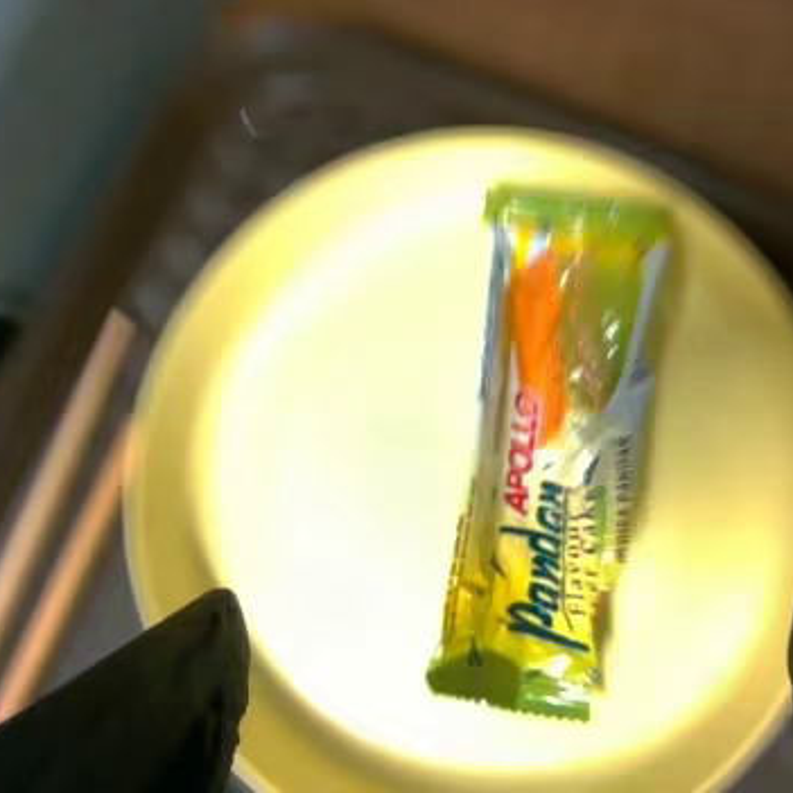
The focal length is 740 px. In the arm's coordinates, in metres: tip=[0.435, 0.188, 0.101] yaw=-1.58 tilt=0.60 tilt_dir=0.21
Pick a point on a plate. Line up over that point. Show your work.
Plate: at (308, 398)
Spot straight below the gripper: (560, 576)
Error right in the picture ≈ -0.072 m
Error up in the picture ≈ 0.048 m
Picture right, in the arm's axes = (cos(yaw), sin(yaw)) = (cos(-1.58), sin(-1.58)) = (-0.009, -1.000)
Picture up, in the arm's axes = (-sin(yaw), cos(yaw)) = (1.000, -0.009)
Move = error right × picture right + error up × picture up = -0.072 × (-0.009, -1.000) + 0.048 × (1.000, -0.009) = (0.049, 0.072) m
Target = tip + move = (0.435, 0.188) + (0.049, 0.072) = (0.484, 0.260) m
Distance to move = √(0.049² + 0.072²) = 0.087 m
Lined up before moving (within 0.02 m)? 0.087 ≥ 0.02, so no
